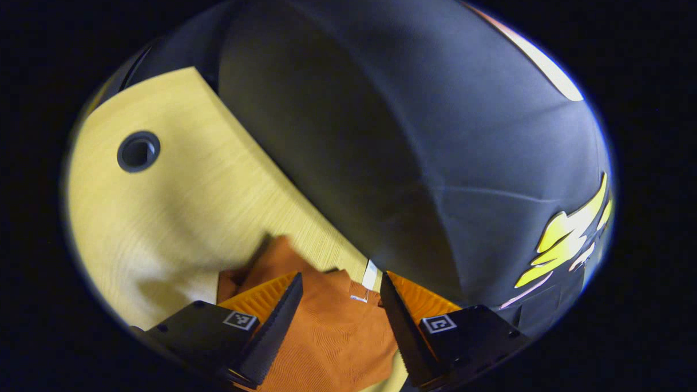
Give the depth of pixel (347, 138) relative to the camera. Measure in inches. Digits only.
6.3
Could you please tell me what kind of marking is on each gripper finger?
A small square black-and-white marker
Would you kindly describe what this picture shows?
A fisheye view shows two black and orange gripper fingers over a rust-orange cloth on a pale wooden table, with a dark fabric surface beyond its edge.
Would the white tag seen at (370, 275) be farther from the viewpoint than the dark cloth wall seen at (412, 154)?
Yes.
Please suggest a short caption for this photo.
Gripper reaching toward fabric on a table
